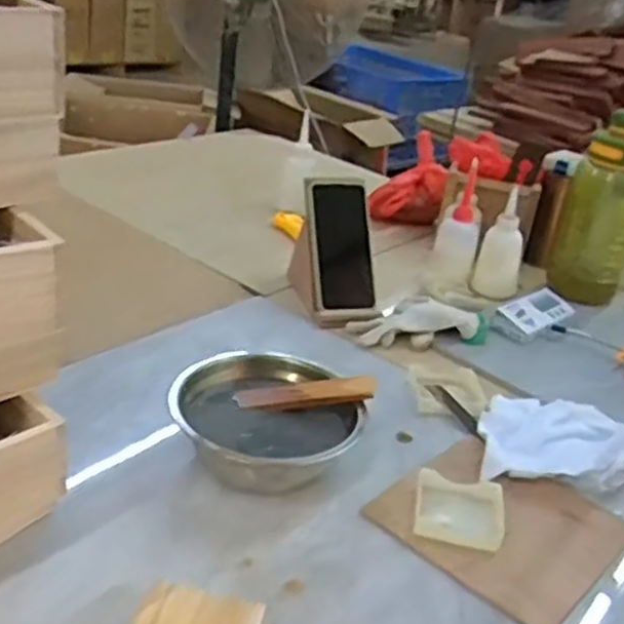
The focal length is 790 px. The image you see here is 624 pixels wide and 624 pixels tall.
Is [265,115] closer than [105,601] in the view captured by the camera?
No

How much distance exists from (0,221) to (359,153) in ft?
7.674

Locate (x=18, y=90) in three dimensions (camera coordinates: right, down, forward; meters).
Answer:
(-0.178, -0.134, 0.481)

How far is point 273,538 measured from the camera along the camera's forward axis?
0.656 metres

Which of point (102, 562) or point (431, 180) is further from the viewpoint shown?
point (431, 180)

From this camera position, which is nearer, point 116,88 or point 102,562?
point 102,562

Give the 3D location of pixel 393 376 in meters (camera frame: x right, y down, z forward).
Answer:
(0.092, 0.072, 0.887)

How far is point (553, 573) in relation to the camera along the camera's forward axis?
2.128ft

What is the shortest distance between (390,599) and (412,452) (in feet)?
0.703

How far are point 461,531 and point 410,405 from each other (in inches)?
7.44

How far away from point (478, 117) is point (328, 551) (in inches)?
76.12

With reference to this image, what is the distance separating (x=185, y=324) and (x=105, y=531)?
0.391 metres

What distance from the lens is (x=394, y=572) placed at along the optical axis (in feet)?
2.072

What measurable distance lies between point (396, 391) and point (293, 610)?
33.1 cm

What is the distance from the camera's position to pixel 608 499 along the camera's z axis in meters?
0.750

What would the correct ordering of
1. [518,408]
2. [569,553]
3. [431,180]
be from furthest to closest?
1. [431,180]
2. [518,408]
3. [569,553]

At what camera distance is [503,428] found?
810 mm

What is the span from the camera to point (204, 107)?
2.776 m

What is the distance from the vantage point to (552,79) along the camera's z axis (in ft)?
7.564

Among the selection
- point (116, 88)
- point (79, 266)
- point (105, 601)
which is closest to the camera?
point (105, 601)

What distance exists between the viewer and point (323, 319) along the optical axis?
1.011 m

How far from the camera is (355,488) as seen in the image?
2.389 ft

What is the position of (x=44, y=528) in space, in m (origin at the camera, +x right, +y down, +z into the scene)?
(-0.210, 0.170, 0.619)
